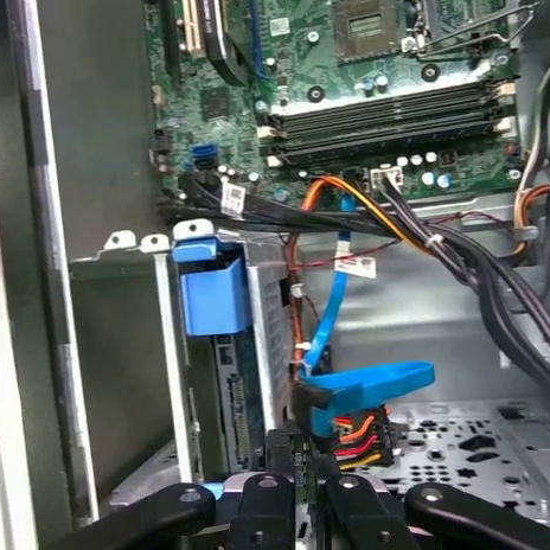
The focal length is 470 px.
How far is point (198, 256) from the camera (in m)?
0.192
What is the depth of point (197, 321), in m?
0.197
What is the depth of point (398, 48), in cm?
30.7
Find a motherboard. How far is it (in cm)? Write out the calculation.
Pixel: (289, 82)
Opposite edges: (153, 93), (513, 93)
Size in pixels = 513 − 153 = 360 px
Physical size ≈ 24.2 cm
Depth = focal length × physical size ÷ size in pixels = 470 × 24.2 ÷ 360 = 31.6 cm
